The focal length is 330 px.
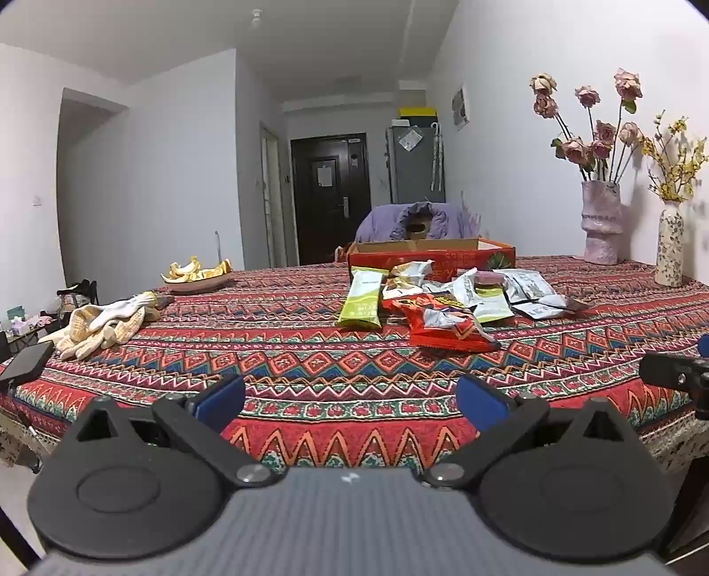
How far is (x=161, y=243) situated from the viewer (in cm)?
292.6

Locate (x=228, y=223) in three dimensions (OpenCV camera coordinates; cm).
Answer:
(-114.8, -66.6, 287.7)

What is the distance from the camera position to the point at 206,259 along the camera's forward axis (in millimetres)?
2964

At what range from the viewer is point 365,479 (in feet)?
0.186

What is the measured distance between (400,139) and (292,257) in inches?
97.65

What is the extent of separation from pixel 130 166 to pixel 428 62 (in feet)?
10.998

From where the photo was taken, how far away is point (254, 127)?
3164mm

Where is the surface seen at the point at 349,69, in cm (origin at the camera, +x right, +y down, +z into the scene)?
(-2.8, -269.5, 329.9)

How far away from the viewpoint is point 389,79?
3.585 metres

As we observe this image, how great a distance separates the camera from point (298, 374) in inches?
12.04

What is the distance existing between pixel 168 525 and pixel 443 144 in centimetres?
341.6

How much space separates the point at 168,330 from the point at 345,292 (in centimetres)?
31.4

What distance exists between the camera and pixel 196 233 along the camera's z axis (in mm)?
2902

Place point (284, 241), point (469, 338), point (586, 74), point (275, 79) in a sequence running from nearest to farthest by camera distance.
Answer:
point (469, 338), point (586, 74), point (275, 79), point (284, 241)

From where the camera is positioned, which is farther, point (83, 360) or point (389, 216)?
point (389, 216)

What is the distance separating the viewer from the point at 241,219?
115.77 inches

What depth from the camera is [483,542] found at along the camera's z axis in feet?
0.126

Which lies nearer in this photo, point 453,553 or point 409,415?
point 453,553

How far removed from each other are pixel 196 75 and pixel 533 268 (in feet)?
11.176

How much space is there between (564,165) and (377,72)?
3.221 meters

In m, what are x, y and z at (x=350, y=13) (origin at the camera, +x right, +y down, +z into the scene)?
(-0.016, -2.397, 2.063)

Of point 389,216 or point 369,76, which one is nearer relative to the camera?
point 389,216

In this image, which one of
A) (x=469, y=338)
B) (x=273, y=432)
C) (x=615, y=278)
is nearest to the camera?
(x=273, y=432)
